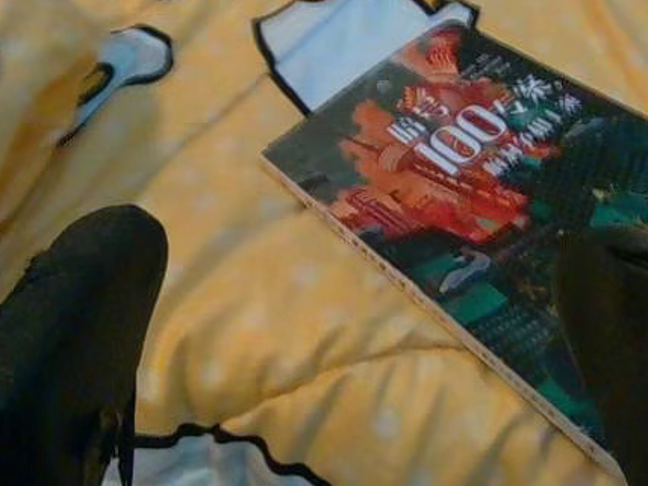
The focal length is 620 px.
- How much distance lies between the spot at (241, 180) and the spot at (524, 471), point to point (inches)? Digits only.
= 6.8
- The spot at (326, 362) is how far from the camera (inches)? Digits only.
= 9.6
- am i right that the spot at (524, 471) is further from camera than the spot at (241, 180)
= No
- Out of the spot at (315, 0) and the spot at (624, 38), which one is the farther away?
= spot at (315, 0)
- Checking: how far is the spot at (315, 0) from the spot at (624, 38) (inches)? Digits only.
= 7.1
